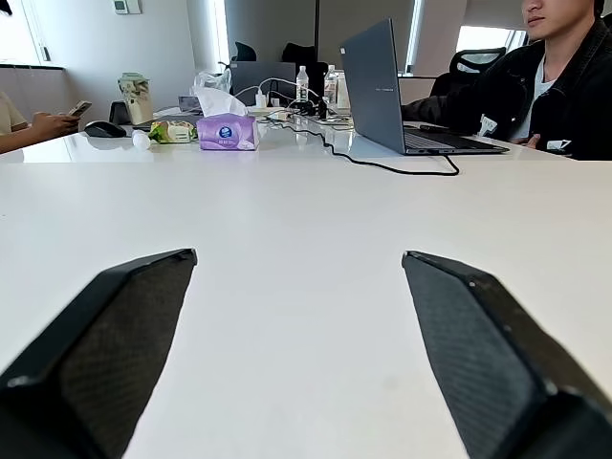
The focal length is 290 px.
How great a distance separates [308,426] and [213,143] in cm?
61.9

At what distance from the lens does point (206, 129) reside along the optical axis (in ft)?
2.02

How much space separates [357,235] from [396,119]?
441 millimetres

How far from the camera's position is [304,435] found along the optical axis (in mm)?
124

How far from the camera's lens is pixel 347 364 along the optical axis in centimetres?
15.7

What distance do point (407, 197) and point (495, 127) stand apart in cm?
82.7

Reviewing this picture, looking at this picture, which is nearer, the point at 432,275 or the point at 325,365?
the point at 432,275

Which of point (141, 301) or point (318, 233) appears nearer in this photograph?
point (141, 301)

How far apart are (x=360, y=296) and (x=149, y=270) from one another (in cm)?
15.7

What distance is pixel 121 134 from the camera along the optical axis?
74.5cm

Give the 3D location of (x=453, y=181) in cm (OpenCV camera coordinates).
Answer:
(23.0, -10.3, 45.9)

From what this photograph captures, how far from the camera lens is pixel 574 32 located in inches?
30.59

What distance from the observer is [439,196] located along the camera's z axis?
0.40m

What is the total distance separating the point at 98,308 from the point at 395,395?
0.442ft

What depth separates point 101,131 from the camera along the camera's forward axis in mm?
740

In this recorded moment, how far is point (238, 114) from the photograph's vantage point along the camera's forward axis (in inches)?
25.12

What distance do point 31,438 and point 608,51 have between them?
120.3cm

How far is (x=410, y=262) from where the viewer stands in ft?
0.31

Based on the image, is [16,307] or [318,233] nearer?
[16,307]

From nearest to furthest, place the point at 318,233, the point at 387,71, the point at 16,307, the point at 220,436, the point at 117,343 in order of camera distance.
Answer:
the point at 117,343 → the point at 220,436 → the point at 16,307 → the point at 318,233 → the point at 387,71

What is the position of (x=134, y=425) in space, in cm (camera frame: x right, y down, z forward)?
(-4.0, 4.1, 6.6)

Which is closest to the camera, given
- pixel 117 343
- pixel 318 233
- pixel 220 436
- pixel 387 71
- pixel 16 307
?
pixel 117 343

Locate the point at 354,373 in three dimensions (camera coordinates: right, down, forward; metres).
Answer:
(0.024, 0.067, 0.153)
